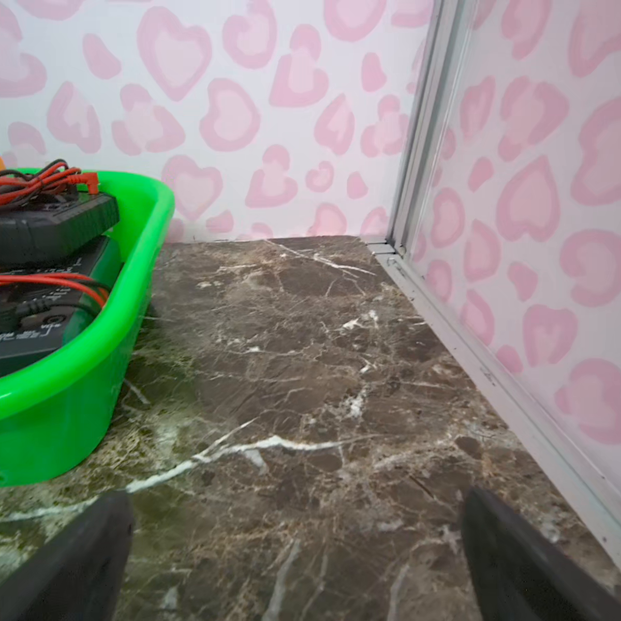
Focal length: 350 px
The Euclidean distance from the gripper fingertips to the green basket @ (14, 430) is 0.140 m.
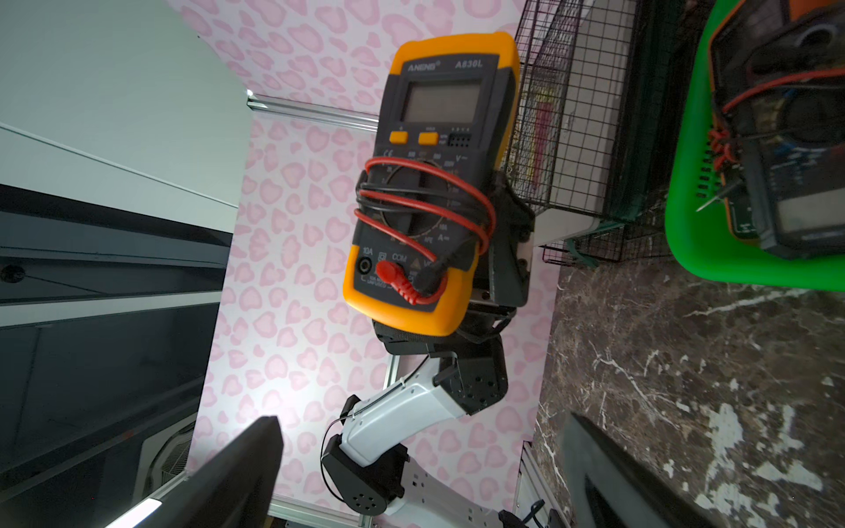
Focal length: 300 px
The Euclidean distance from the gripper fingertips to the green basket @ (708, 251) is 0.282 m.
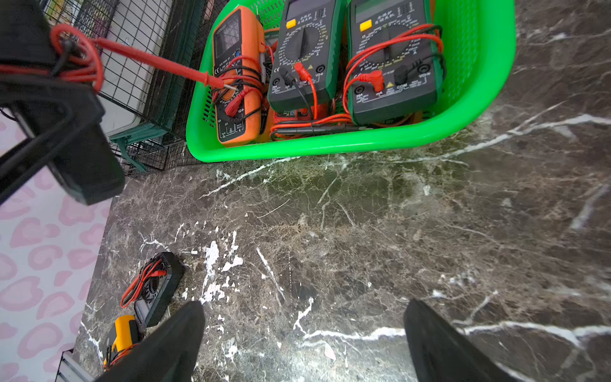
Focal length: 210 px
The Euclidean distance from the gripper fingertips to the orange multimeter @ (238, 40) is 0.325 m.
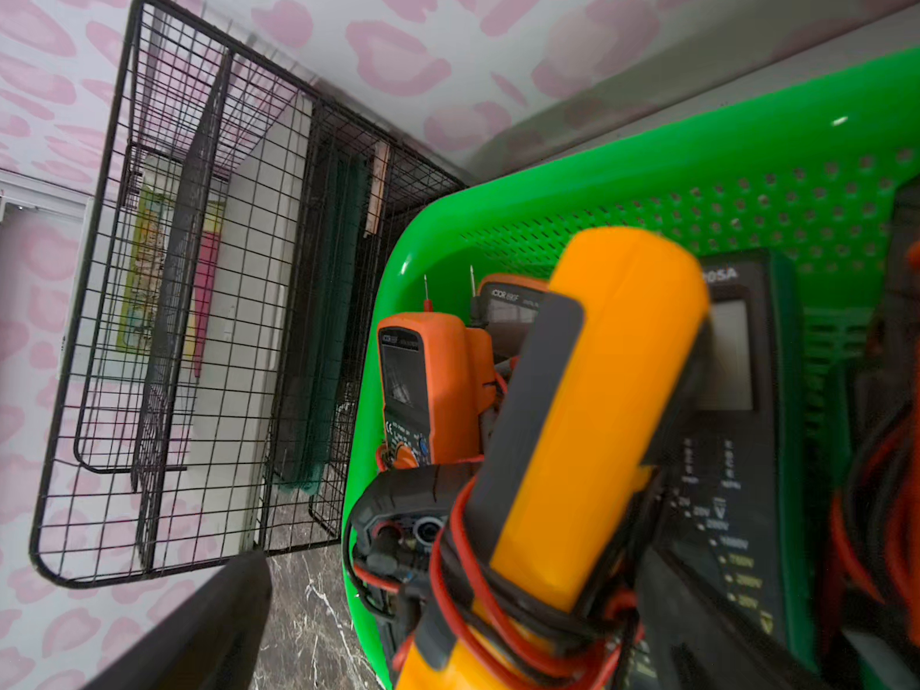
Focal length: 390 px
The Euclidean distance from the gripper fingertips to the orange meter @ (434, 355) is 0.111 m.
